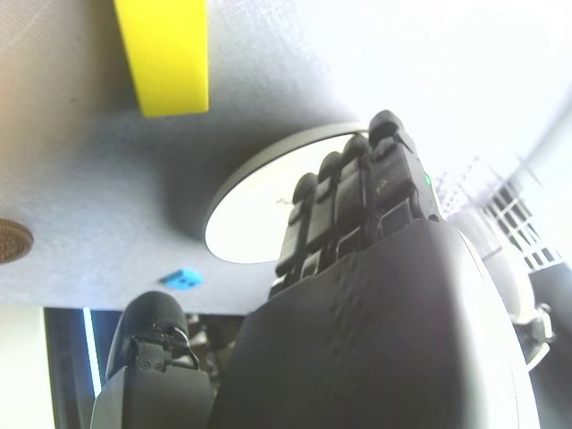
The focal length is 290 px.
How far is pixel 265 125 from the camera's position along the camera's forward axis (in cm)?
18.8

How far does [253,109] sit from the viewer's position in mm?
172

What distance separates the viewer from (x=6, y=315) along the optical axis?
41.1 cm

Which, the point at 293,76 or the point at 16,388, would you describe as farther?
the point at 16,388

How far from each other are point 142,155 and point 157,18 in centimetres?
8.5

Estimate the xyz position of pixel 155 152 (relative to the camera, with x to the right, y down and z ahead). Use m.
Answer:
(-0.086, -0.043, 0.168)

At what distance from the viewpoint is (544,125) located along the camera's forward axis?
1.357ft

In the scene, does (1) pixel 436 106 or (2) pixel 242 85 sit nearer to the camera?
(2) pixel 242 85

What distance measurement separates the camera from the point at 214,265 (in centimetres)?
34.3

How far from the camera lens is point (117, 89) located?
127mm

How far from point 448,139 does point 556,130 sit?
0.836 ft

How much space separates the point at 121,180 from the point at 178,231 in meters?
0.084

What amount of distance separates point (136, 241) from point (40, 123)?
126 millimetres

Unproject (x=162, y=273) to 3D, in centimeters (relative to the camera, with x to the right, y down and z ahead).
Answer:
(-14.7, 4.6, 30.1)

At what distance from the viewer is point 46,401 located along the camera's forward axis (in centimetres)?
39.9

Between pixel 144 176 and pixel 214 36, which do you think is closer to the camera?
pixel 214 36

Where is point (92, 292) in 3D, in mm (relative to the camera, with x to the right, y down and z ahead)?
(-199, 60, 273)

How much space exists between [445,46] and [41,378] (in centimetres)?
61.7

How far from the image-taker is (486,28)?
0.654 feet

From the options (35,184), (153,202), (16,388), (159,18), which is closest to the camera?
(159,18)

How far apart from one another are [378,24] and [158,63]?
0.388 feet

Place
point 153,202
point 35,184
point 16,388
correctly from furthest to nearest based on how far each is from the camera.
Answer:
1. point 16,388
2. point 153,202
3. point 35,184

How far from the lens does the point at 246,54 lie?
142 mm
